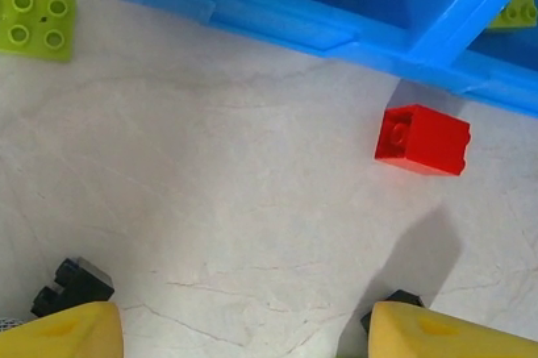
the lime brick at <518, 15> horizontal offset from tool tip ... Right by 7 inches.
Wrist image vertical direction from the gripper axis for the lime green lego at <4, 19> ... Up.
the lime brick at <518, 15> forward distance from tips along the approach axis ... 10 inches.
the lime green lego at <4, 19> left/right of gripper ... Left.
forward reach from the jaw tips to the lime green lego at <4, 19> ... 7 inches.
